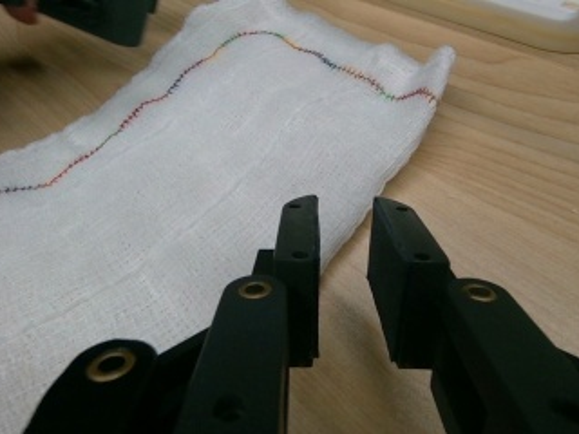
Depth reading at pixel x=409, y=232? -> about 8 cm
Can you tell how far pixel x=161, y=330 is from the camera? -> about 11 cm
Quick one: pixel x=415, y=319 or pixel x=268, y=91, which is farther out from the camera? -> pixel x=268, y=91
As seen in the photo, which lies farther from the camera: pixel x=245, y=281 or pixel x=82, y=317? -> pixel x=82, y=317
Please compute the straight-line distance between pixel x=415, y=319 and pixel x=268, y=91. -> about 13 cm
So how far is pixel x=82, y=317 from pixel x=245, y=281? -> about 9 cm
Distance of pixel x=409, y=232 relative to pixel x=313, y=340? -> about 3 cm
Looking at this photo, what's the depth of pixel x=313, y=340? -> about 8 cm
